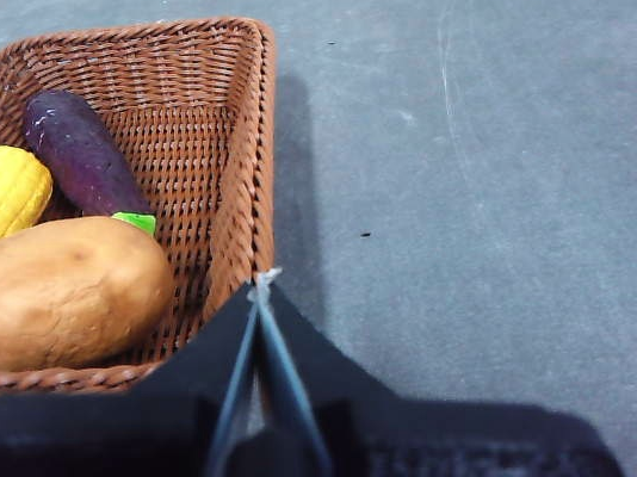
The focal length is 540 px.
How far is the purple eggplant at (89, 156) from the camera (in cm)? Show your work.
Actual span ≈ 4.1 cm
Edge pixels: (55, 181), (113, 139)
Span in pixels = sqrt((113 - 55)^2 + (181 - 139)^2) = 72 px
Depth = focal length * actual span / span in pixels = 540 * 4.1 / 72 = 30.8 cm
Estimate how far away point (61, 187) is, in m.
0.279
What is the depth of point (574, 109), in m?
0.357
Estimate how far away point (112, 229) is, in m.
0.215
